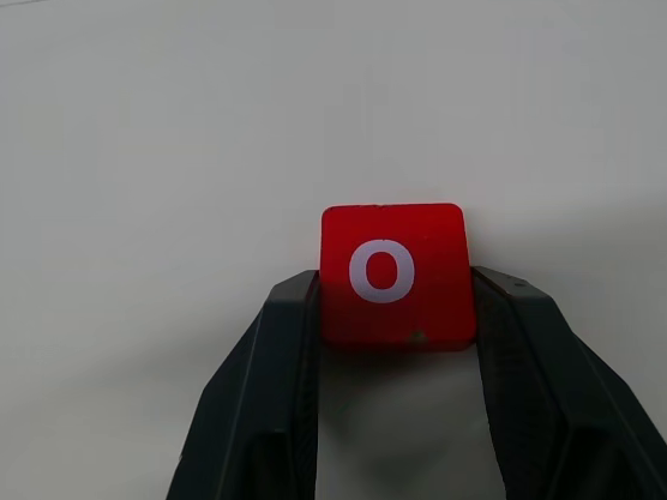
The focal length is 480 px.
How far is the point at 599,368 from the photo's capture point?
0.211 ft

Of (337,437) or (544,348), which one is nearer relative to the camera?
(544,348)

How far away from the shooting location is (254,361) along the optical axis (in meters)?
0.067

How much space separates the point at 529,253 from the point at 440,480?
55 mm

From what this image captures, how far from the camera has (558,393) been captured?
0.201ft

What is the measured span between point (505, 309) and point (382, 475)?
42 millimetres

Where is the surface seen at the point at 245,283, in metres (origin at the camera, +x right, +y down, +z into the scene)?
(-0.021, 0.008, 0.113)

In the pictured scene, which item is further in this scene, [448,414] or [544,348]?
[448,414]

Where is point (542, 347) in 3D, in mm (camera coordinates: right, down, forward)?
(30, 14, 66)

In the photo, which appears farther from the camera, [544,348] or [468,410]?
[468,410]

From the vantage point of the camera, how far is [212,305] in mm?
111

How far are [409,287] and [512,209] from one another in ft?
0.144

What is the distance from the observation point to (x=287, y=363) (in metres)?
0.066

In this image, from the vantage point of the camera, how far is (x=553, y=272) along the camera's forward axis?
0.360ft

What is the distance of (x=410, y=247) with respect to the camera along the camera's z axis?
0.094 m

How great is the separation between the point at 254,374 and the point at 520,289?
0.150 ft

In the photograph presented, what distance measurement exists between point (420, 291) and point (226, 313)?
46 mm

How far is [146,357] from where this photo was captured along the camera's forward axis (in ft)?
0.350

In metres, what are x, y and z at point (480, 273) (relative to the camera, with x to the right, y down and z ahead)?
(0.028, 0.005, 0.091)

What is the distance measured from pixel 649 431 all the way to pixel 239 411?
0.173 ft

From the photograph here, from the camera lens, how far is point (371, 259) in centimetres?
9.4
